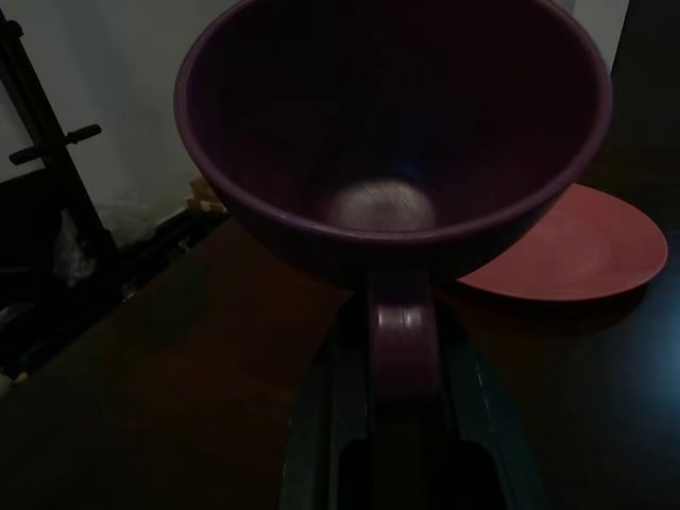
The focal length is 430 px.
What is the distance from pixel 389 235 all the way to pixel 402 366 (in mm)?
22

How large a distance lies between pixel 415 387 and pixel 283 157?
0.327 ft

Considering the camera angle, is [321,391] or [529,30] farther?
[529,30]

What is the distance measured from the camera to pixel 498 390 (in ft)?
0.25

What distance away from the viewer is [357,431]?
0.07m

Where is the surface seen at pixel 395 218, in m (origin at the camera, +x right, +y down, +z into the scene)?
(0.020, -0.010, 0.157)

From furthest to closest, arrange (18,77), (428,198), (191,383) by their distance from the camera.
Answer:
(18,77), (191,383), (428,198)

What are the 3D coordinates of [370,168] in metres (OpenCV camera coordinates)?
(0.012, -0.031, 0.170)

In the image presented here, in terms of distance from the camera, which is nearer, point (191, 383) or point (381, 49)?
point (381, 49)

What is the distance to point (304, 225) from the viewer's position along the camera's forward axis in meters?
0.07

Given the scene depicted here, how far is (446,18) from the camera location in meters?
0.13

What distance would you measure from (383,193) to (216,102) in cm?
7.8

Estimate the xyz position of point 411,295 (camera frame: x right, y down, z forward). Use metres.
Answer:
(0.013, 0.009, 0.079)

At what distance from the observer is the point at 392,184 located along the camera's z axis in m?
0.17

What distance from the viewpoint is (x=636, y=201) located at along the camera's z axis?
1.368ft

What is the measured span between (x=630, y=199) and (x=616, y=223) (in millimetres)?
88

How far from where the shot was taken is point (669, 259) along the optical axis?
310 mm

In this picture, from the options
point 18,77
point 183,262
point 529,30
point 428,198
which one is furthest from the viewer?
point 18,77

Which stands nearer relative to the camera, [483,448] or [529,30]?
[483,448]

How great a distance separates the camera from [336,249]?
78 mm

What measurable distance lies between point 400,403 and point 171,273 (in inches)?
12.87

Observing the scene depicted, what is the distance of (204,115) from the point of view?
0.10 metres
